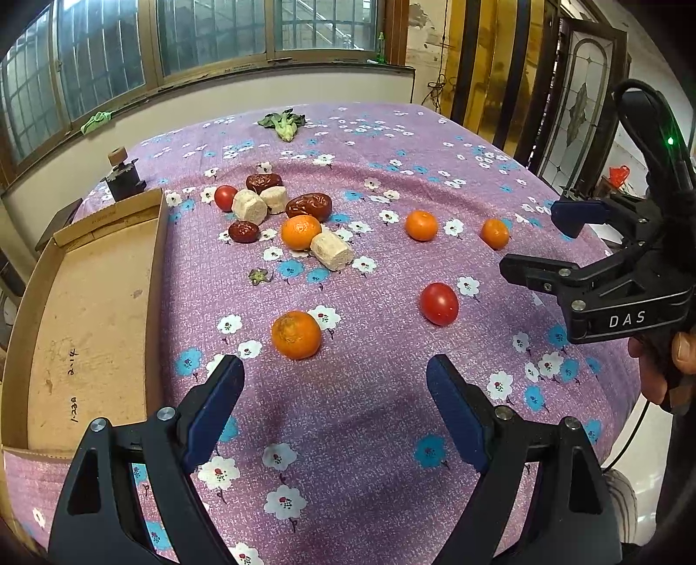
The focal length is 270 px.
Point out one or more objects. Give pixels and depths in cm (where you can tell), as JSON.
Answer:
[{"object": "red tomato", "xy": [440, 303], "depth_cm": 18.7}, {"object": "purple flowered tablecloth", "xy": [357, 417], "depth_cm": 15.2}, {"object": "small tomato", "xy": [225, 197], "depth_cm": 27.8}, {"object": "shallow cardboard tray", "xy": [92, 300]}, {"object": "green leafy vegetable", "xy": [282, 123], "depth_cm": 46.0}]

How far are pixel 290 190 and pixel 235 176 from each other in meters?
0.095

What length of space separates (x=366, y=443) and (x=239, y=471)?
0.260 ft

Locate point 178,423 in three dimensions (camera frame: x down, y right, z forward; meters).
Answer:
(0.044, -0.049, 0.066)

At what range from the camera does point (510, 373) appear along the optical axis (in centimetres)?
16.5

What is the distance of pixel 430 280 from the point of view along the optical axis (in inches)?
8.96

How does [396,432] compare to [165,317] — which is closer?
[396,432]

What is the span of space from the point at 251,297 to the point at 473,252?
218mm

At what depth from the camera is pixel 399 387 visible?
16.6 centimetres

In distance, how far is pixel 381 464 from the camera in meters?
0.131

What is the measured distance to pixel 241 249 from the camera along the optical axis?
0.250 m

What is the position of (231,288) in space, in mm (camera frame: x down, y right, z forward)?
(2, -88, 219)

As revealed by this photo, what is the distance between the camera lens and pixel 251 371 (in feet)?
0.562

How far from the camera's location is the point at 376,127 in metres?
0.506

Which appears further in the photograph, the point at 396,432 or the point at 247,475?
the point at 396,432

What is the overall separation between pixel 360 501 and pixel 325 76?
4.991 feet

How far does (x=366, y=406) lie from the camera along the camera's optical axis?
15.7 cm

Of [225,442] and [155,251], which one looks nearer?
[225,442]
